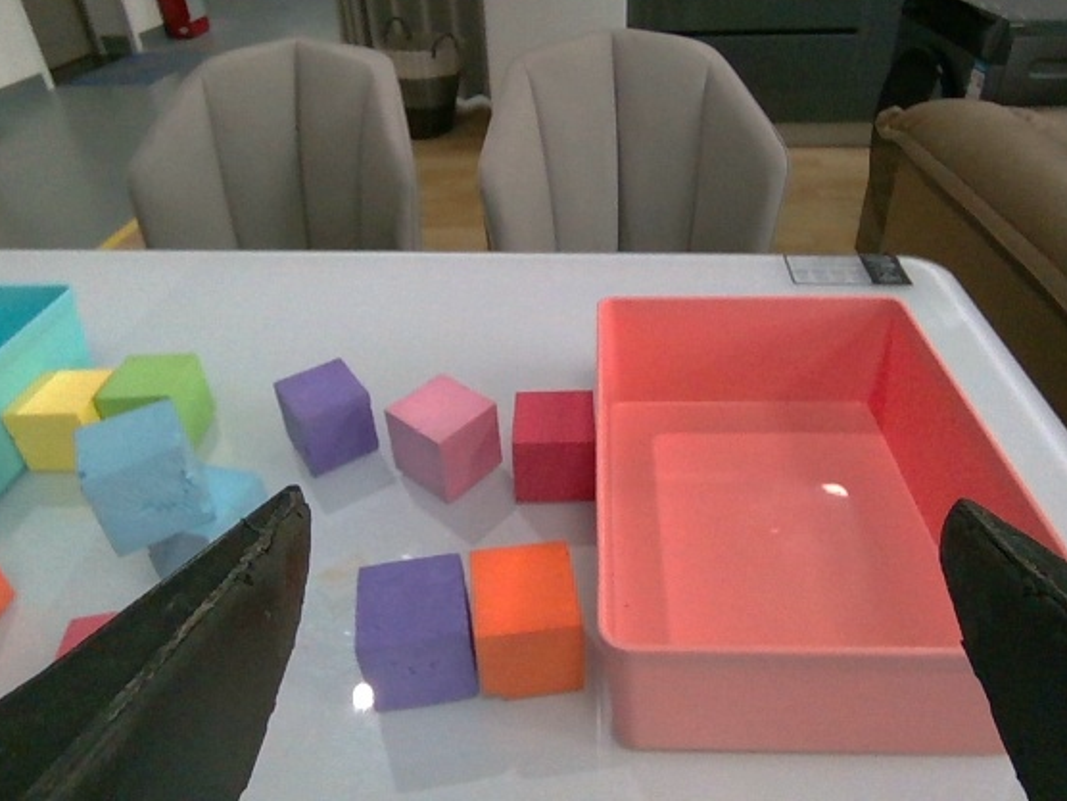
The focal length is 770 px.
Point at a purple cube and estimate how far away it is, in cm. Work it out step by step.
Position in the image: (415, 629)
Endpoints: (403, 562), (422, 705)
Size in the image = √((422 − 403)² + (705 − 562)²) = 144 px
Actual size ≈ 8.2 cm
Distance from the camera = focal length × actual size / size in the image = 770 × 8.2 / 144 = 43.8 cm
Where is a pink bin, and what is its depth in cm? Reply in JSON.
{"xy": [789, 444], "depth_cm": 62.9}
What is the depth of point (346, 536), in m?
0.562
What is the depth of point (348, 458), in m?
0.622
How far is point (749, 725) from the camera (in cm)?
39.6
